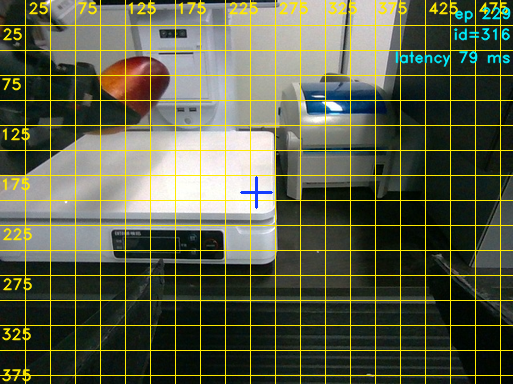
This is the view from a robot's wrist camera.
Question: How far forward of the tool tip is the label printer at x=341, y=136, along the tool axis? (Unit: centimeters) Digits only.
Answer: 41.3

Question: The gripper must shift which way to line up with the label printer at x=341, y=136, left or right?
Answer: right

